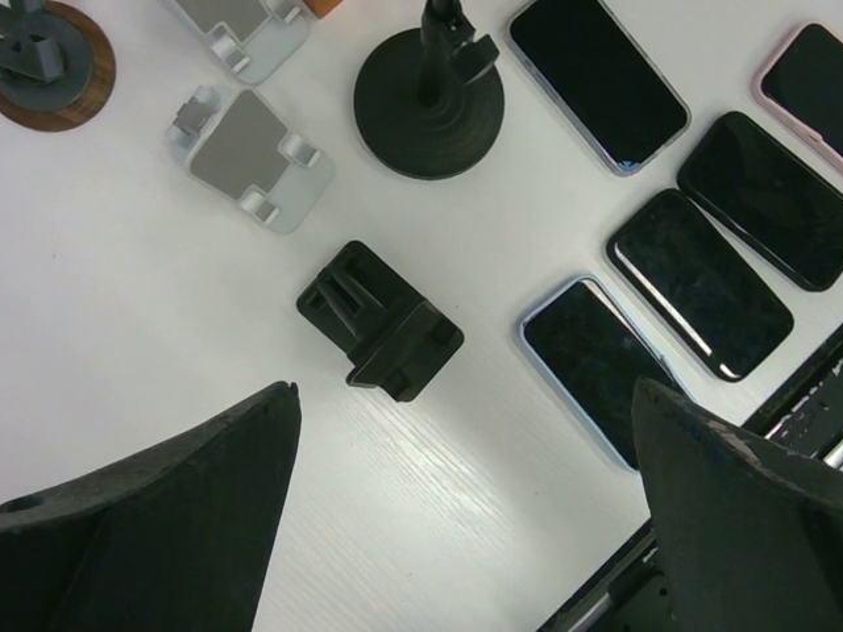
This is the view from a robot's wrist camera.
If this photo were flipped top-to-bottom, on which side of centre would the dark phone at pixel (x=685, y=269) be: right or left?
Right.

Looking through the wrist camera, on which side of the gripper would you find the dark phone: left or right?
Right.

